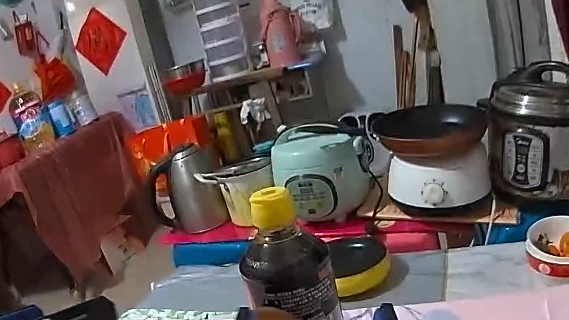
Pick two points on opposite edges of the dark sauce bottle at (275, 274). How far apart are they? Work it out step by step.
Physical span ≈ 6.8 cm
Opposite edges: (245, 282), (329, 263)
Apparent span = sqrt((329 - 245)^2 + (282 - 263)^2) = 86 px
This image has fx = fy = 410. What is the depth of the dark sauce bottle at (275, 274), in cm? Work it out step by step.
Depth = focal length * physical span / apparent span = 410 * 6.8 / 86 = 32.4 cm
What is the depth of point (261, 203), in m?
0.310
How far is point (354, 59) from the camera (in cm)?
225.4
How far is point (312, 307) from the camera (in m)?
0.314
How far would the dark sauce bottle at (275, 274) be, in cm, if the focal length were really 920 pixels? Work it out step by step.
Depth = focal length * physical span / apparent span = 920 * 6.8 / 86 = 72.7 cm
